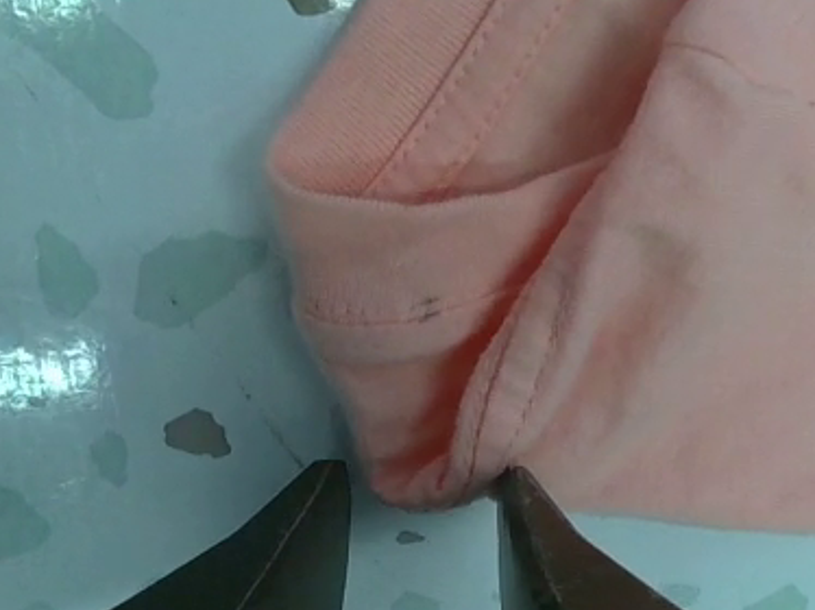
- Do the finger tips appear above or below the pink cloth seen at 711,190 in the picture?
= below
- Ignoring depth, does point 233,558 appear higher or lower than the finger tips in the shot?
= lower
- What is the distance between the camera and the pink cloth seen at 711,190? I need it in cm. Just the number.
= 14.5
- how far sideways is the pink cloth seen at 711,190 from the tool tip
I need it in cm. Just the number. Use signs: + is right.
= +5.0
